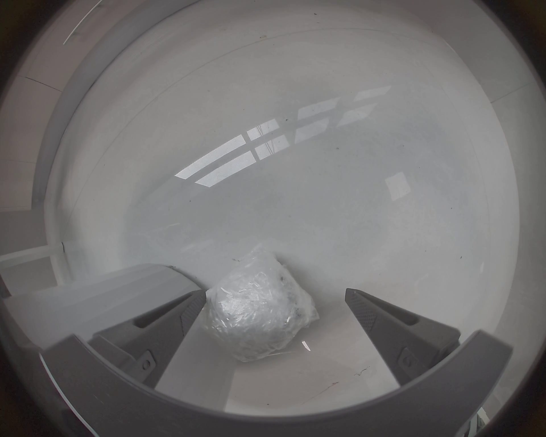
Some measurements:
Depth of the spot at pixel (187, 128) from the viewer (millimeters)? Looks like 131 millimeters.
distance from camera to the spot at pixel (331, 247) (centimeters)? I'd estimate 12.7 centimeters.
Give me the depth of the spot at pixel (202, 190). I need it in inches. The spot at pixel (202, 190) sits about 5.2 inches away.
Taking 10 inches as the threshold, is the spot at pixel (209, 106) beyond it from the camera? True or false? false
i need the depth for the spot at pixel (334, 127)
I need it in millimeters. 120 millimeters.
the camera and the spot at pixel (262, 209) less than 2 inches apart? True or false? false
